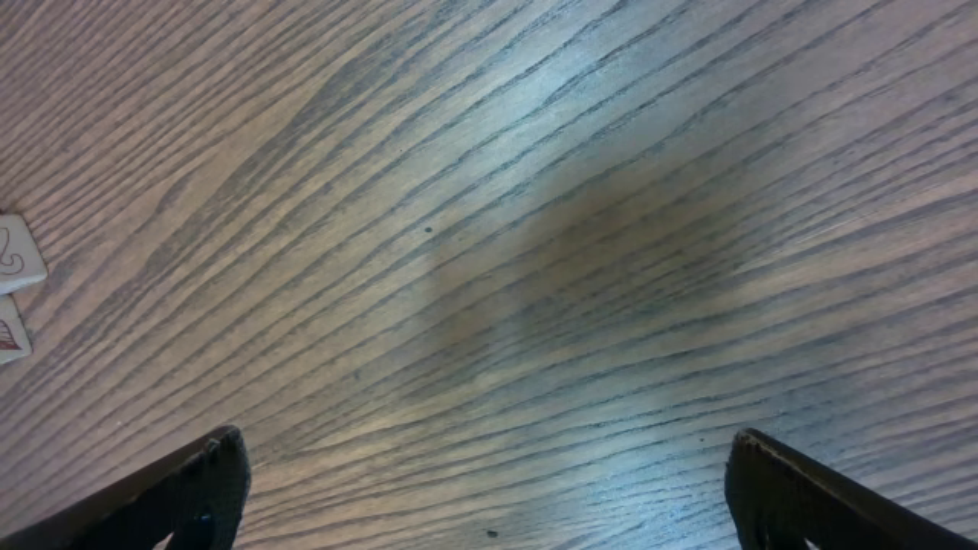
**What's the approach distance from the fingertips to the block at pixel column 25, row 262?
A: 23.1 cm
B: 83.8 cm
C: 44.0 cm
D: 12.1 cm**
D: 12.1 cm

**Left or right: where is the block at pixel column 25, row 262 relative to the jaws?
A: left
B: right**
A: left

